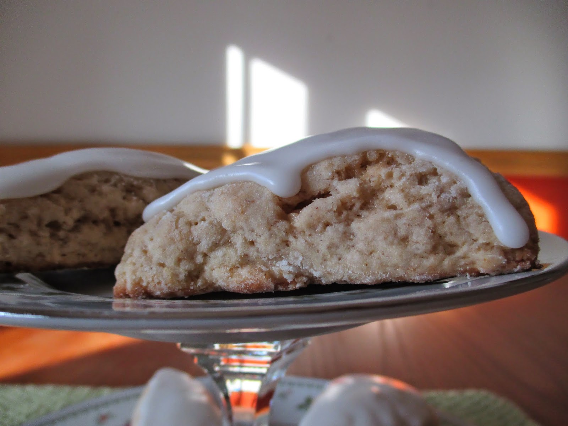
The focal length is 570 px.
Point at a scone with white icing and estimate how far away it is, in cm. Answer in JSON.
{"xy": [333, 218], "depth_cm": 13.8}
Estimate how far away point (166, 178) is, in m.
0.180
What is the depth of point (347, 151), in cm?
13.7
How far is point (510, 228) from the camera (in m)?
0.131
